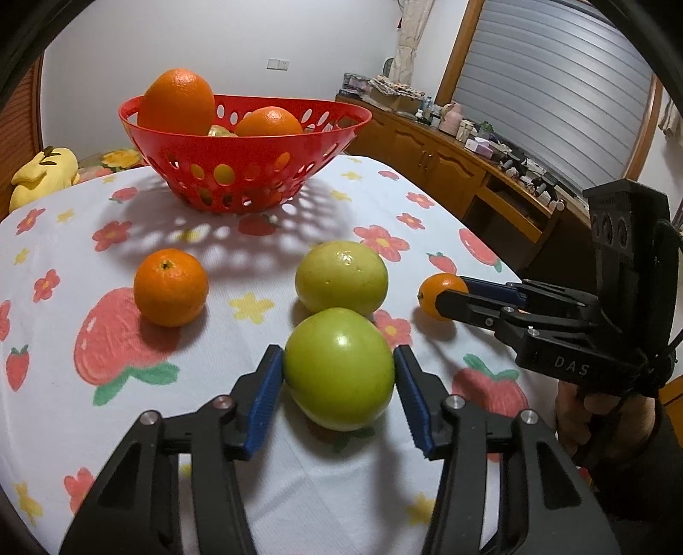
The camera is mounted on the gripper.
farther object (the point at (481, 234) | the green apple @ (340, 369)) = the point at (481, 234)
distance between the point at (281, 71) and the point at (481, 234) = 192.4cm
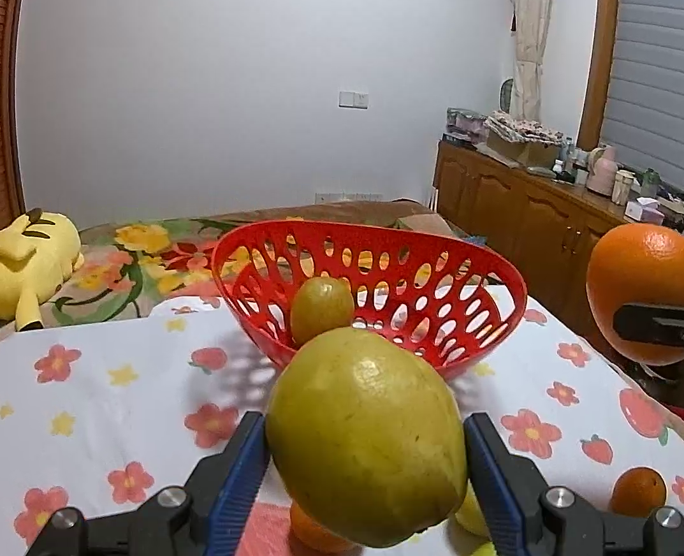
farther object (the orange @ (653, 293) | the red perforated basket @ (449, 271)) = the red perforated basket
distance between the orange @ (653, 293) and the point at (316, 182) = 216.8cm
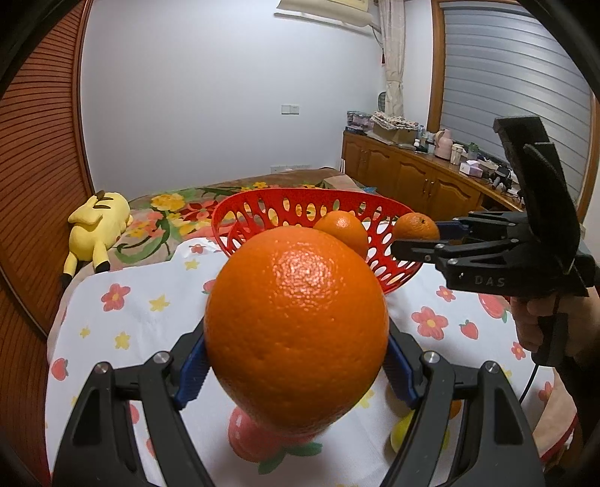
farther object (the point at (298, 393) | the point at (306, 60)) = the point at (306, 60)
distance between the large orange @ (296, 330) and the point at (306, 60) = 228.7cm
